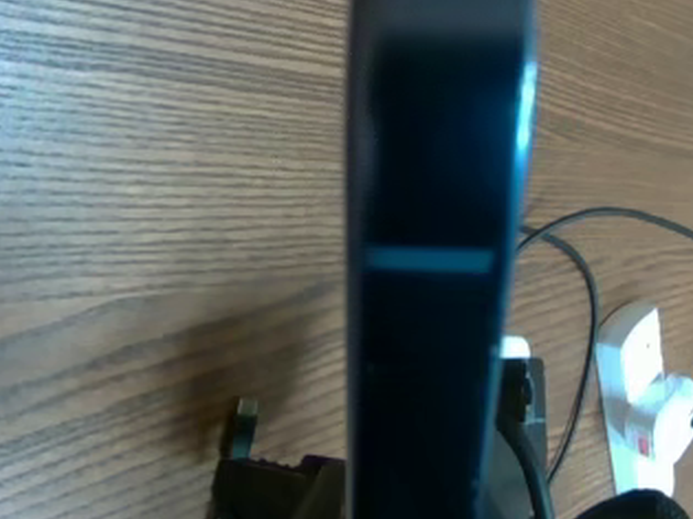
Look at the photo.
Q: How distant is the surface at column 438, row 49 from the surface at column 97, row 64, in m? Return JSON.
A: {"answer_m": 0.234}
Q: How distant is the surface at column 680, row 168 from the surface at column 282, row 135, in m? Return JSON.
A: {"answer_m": 0.409}
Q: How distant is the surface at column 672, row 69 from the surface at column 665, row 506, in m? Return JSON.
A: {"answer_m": 0.475}
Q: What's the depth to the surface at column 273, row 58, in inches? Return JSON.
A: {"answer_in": 11.7}
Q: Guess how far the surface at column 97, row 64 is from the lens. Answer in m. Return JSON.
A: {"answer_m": 0.251}
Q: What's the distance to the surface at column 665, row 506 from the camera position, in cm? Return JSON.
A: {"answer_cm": 15.4}
